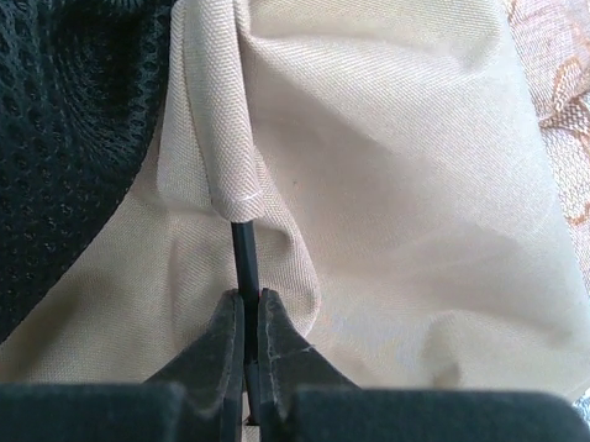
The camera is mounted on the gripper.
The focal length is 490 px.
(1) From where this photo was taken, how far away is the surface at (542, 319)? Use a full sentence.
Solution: Measured from the camera, the surface at (542, 319) is 8.3 inches away.
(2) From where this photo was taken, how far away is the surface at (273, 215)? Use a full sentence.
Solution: Measured from the camera, the surface at (273, 215) is 5.5 inches away.
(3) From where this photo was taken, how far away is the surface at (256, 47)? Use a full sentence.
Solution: Measured from the camera, the surface at (256, 47) is 4.8 inches away.
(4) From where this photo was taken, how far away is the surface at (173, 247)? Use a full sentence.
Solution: Measured from the camera, the surface at (173, 247) is 5.9 inches away.
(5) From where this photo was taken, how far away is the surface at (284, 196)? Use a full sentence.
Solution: Measured from the camera, the surface at (284, 196) is 6.1 inches away.
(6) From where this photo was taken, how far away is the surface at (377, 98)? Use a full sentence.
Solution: Measured from the camera, the surface at (377, 98) is 5.5 inches away.
